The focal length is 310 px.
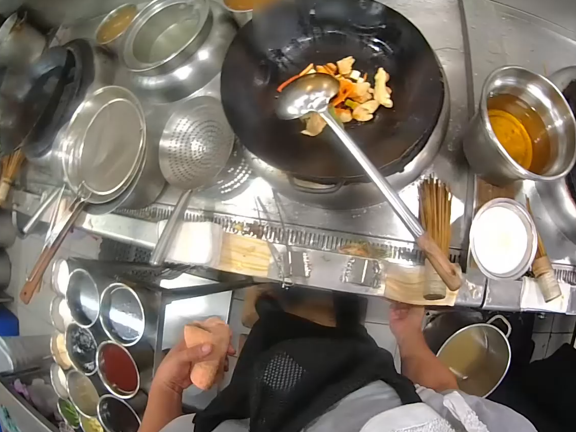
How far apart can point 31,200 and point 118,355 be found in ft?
2.457

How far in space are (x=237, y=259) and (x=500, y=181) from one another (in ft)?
2.093

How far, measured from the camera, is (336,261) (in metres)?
0.673

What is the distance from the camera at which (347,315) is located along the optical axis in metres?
1.364

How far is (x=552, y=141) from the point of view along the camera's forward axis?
1.631ft

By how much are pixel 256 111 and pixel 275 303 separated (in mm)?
1078

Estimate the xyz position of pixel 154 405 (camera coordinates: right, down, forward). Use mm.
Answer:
(-224, 311, 414)

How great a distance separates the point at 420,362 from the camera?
509 mm

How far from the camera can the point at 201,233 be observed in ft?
2.258

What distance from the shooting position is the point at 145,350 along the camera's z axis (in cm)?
75.2

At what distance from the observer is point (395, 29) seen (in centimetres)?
58.4

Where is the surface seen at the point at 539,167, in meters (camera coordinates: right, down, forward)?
(0.550, -0.107, 0.518)

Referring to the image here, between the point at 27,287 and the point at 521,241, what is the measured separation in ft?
3.999

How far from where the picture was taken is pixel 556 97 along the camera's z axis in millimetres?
439

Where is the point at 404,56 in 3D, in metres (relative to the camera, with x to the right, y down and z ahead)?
(0.248, -0.343, 0.578)

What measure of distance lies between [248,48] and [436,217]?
54.3cm

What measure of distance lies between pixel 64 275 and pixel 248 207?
615 millimetres

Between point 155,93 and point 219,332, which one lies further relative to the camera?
point 155,93

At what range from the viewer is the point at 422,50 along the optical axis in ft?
1.864
